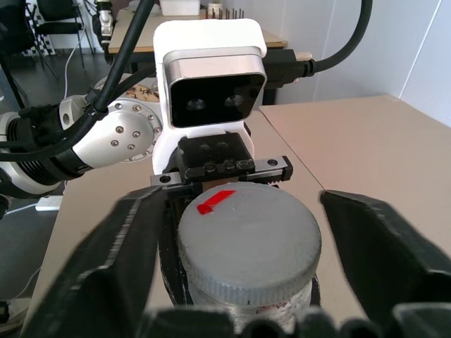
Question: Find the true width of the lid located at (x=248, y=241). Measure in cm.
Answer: It's about 4.4 cm across.

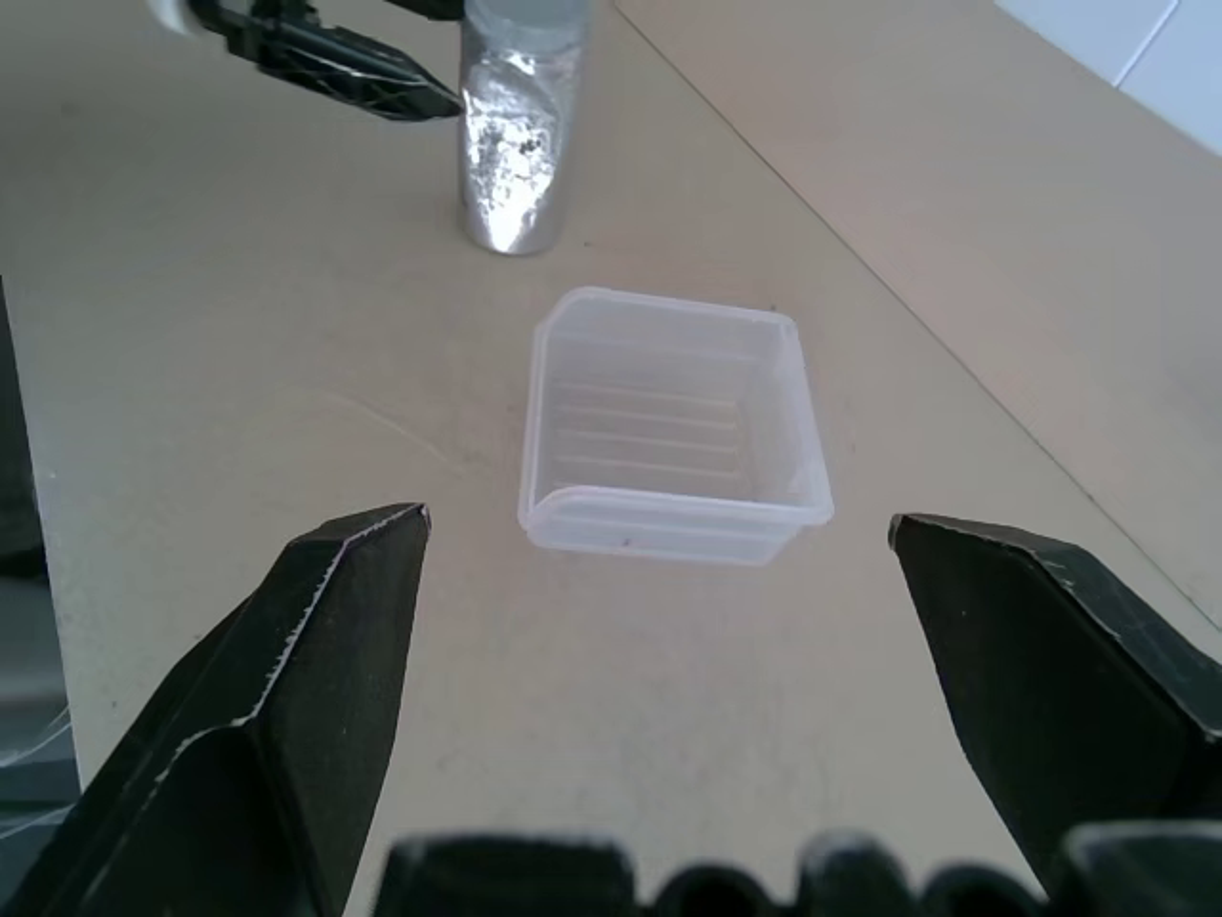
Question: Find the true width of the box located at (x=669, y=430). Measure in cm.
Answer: It's about 11.6 cm across.

